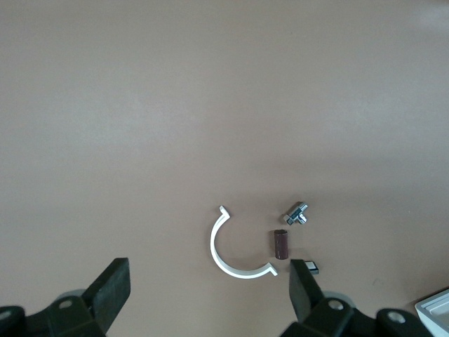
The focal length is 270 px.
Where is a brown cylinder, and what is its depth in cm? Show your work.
Location: (281, 235)
Edge pixels: (281, 229), (281, 259)
Span in the image = 259 - 229 = 30 px
True span ≈ 6.6 cm
Depth = focal length × true span / span in the image = 270 × 6.6 / 30 = 59.4 cm
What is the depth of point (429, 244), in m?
0.641
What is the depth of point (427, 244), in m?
0.641
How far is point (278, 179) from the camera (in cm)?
61.0
